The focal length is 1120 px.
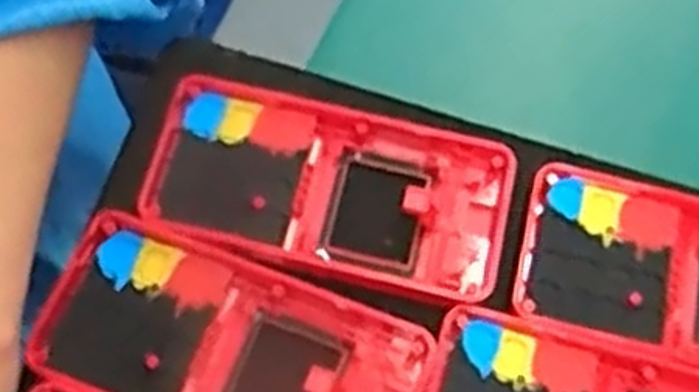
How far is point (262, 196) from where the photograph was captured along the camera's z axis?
15.07 inches

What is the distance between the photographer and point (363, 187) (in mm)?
405

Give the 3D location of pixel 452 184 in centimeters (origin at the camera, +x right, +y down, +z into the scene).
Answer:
(3.6, -0.4, 40.3)

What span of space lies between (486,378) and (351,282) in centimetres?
5.4

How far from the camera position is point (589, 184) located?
1.322ft

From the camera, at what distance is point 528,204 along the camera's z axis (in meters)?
0.40

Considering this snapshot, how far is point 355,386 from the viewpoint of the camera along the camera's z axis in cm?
36.7

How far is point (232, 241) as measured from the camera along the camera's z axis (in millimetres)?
374

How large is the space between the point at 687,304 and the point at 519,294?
0.204 feet

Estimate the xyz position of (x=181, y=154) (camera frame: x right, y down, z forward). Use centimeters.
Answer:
(-6.0, -1.5, 39.5)

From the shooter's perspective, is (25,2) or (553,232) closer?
(25,2)

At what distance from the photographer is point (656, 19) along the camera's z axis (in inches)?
45.04

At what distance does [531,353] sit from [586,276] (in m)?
0.04

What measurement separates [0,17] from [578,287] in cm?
20.8

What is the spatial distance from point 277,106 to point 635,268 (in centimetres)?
13.7

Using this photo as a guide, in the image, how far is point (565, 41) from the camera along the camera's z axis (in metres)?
1.24

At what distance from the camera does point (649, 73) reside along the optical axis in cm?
117.8

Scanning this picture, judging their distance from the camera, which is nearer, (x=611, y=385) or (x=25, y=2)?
(x=25, y=2)

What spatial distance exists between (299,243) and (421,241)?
44 millimetres

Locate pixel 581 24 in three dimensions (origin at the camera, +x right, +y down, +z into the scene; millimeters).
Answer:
(246, -183, 1217)
